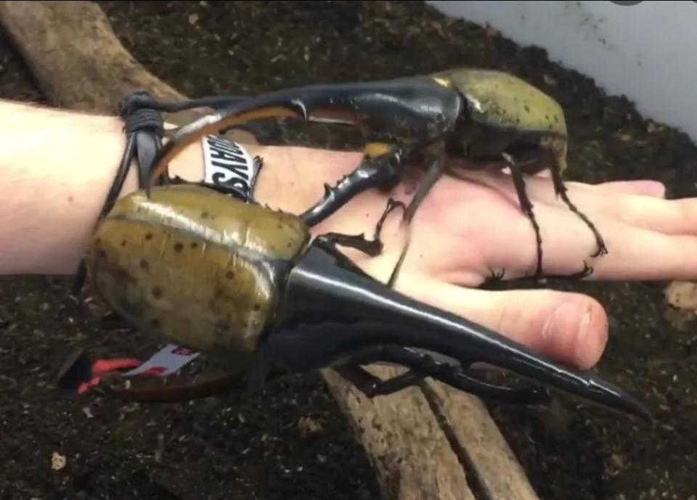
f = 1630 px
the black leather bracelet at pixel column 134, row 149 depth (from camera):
51.5 cm
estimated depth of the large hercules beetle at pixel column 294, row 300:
45.3 cm
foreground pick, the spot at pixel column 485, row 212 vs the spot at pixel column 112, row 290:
the spot at pixel column 112, row 290
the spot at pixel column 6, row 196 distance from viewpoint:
51.4 cm
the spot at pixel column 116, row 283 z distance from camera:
45.9 cm
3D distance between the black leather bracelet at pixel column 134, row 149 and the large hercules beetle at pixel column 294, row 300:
9.3 cm
